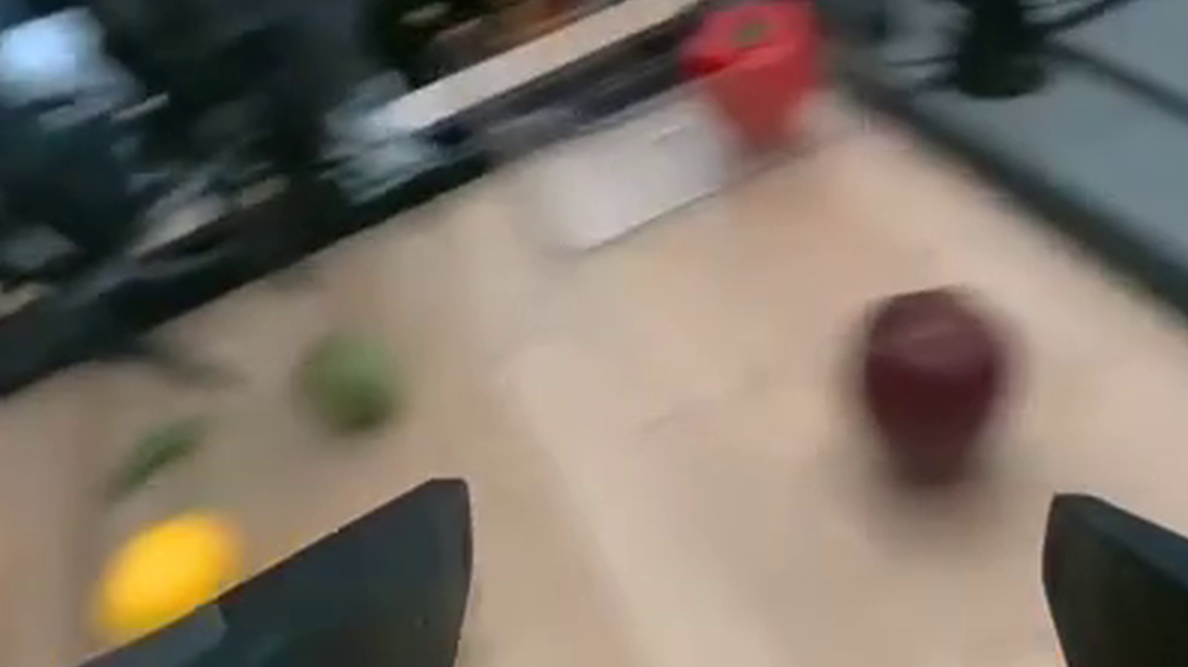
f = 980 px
Operator: Suppose the image is cut in two down the middle and only the left piece is saved. Is the dark red apple in the saved piece?
Robot: no
Operator: If a curtain were drawn across the photo starting from the left edge, would the dark red apple be hidden before the centre is?
Robot: no
